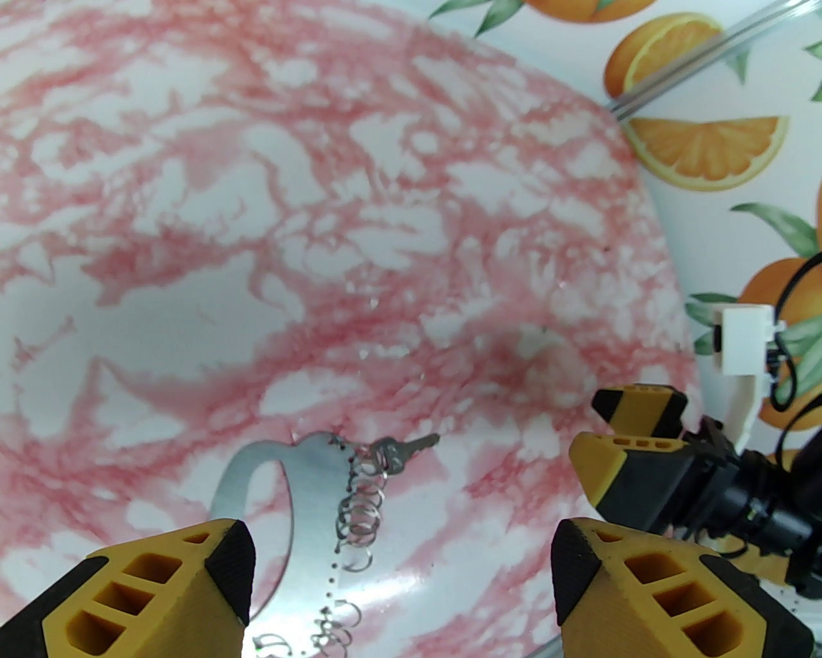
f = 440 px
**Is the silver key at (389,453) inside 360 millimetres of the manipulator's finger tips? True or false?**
true

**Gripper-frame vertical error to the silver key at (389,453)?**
down 112 millimetres

